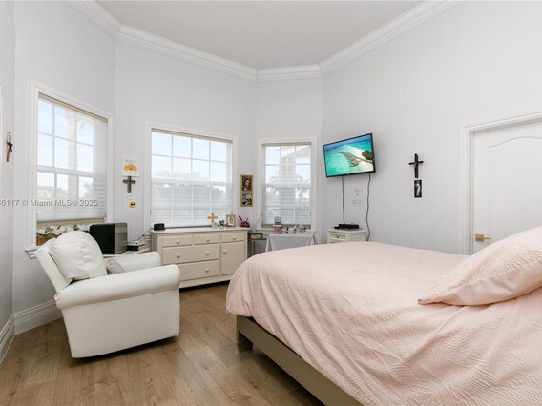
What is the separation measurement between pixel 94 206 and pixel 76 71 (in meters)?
1.54

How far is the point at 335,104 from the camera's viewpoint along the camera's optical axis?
4.32 meters

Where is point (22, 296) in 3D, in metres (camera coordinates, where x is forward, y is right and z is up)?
(2.63, -2.29, -0.87)

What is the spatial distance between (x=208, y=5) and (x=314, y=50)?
164 centimetres

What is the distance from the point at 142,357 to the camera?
2140 mm

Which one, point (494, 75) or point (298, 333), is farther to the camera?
point (494, 75)

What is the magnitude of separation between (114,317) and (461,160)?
344cm

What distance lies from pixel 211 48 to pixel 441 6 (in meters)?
3.03

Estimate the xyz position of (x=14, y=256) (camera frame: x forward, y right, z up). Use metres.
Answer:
(2.58, -2.32, -0.49)

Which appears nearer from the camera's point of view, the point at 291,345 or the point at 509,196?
the point at 291,345

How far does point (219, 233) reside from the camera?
4.05 metres

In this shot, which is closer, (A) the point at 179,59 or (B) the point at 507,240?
(B) the point at 507,240

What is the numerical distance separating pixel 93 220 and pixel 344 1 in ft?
12.9

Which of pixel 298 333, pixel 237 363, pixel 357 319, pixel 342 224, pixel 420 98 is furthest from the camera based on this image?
pixel 342 224

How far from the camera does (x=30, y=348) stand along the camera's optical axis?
90.1 inches

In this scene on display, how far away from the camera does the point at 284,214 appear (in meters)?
4.74

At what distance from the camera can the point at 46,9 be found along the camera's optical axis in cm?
280

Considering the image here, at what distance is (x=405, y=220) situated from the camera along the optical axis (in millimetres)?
3302

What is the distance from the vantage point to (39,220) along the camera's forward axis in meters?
2.82

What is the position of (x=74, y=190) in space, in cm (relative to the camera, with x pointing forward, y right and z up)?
(320, -222, 15)

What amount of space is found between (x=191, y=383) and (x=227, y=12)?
3865mm

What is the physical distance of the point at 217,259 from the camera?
4023 mm

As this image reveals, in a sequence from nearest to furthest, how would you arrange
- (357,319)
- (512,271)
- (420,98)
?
(512,271), (357,319), (420,98)
